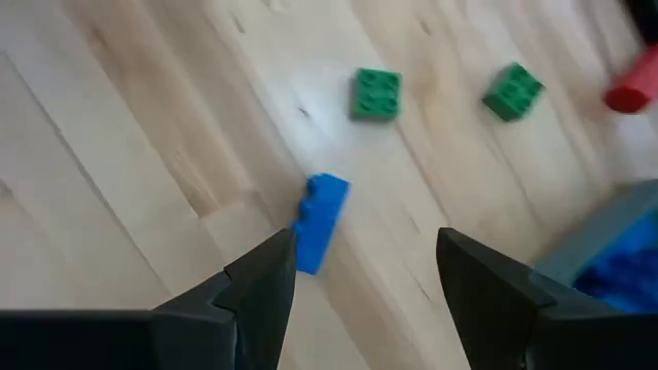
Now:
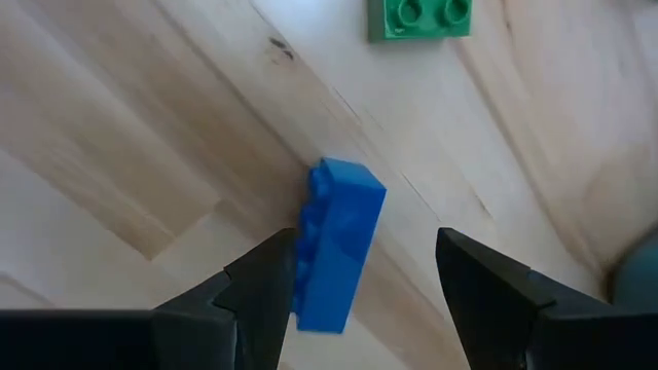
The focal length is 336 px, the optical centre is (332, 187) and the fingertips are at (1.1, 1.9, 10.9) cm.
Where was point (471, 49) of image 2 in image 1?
[405, 131]
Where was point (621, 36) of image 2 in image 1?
[488, 136]
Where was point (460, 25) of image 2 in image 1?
[393, 110]
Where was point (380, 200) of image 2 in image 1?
[346, 190]
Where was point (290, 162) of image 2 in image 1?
[298, 174]
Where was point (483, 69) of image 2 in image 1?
[412, 142]
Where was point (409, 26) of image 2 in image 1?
[368, 107]
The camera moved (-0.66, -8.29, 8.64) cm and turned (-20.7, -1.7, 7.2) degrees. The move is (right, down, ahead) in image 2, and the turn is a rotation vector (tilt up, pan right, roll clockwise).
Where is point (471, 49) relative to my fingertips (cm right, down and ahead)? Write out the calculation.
Match in image 1: (405, 131)
Lens distortion: small
Corrected for the turn = (405, 131) rotated by (20.7, 1.7, -7.2) degrees = (410, -20)
Disparity in y = -20 - 49 = -69 px
Pixels from centre = -20 - 187 = -207 px
Depth = (focal length * move down - pixels from centre * move ahead) / disparity = (336 * (-8.29) - (-207) * 8.64) / (-69) = (-2785.44 - (-1788.48)) / (-69) = -996.96 / (-69) = 14.4 cm
Right of the camera = (x - centre x) * depth / focal length = (471 - 332) * 14.4 / 336 = 6.0 cm
Down from the camera = (y - centre y) * depth / focal length = (49 - 187) * 14.4 / 336 = -5.9 cm
Offset = (right, down, depth) - fingertips = (6.0, -5.9, 14.4) - (1.1, 1.9, 10.9) = (4.9, -7.8, 3.5) cm
Between the fingers? no
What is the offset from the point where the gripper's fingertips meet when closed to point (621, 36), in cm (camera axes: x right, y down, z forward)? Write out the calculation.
Match in image 1: (488, 136)
Lens distortion: small
Corrected for the turn = (488, 136) rotated by (20.7, 1.7, -7.2) degrees = (507, -28)
Disparity in x = 507 - 621 = -114 px
Pixels from centre = 507 - 332 = 175 px
Depth = (focal length * move right - pixels from centre * move ahead) / disparity = (336 * (-0.66) - 175 * 8.64) / (-114) = (-221.76 - 1512) / (-114) = -1733.76 / (-114) = 15.2 cm
Right of the camera ≈ 13.3 cm
Down from the camera ≈ -6.9 cm
Offset = (right, down, depth) - fingertips = (13.3, -6.9, 15.2) - (1.1, 1.9, 10.9) = (12.2, -8.8, 4.3) cm
Between the fingers? no
